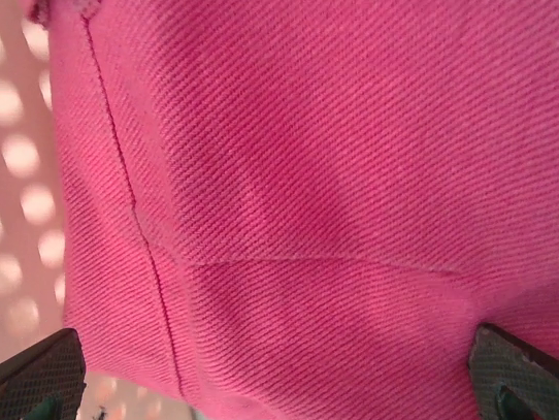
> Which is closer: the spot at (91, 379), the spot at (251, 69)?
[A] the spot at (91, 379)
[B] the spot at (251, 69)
[B] the spot at (251, 69)
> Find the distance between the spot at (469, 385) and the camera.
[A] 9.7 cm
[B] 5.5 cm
[A] 9.7 cm
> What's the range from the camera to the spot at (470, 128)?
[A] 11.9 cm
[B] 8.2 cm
[B] 8.2 cm
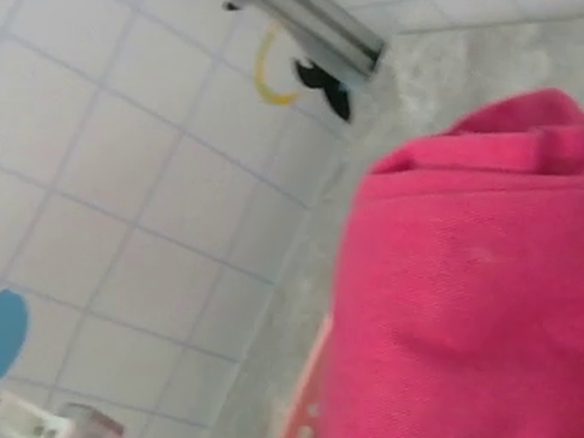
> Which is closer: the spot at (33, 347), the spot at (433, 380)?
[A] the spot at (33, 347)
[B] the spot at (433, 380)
[B] the spot at (433, 380)
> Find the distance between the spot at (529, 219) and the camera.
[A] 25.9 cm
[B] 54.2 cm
[A] 25.9 cm
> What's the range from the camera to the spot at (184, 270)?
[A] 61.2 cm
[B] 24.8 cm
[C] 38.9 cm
[A] 61.2 cm
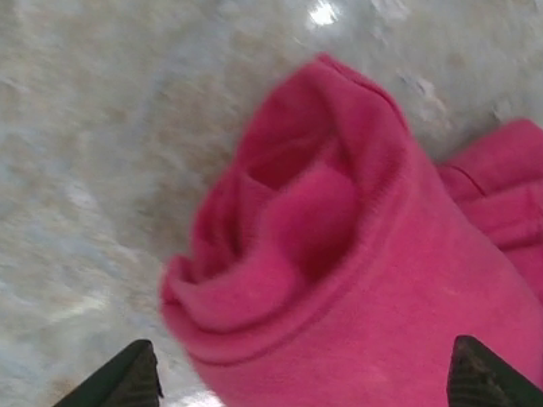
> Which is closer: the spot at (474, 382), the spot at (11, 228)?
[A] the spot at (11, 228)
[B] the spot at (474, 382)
[B] the spot at (474, 382)
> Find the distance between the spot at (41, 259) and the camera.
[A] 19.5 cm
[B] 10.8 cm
[A] 19.5 cm
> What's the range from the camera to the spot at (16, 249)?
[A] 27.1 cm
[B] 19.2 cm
[B] 19.2 cm
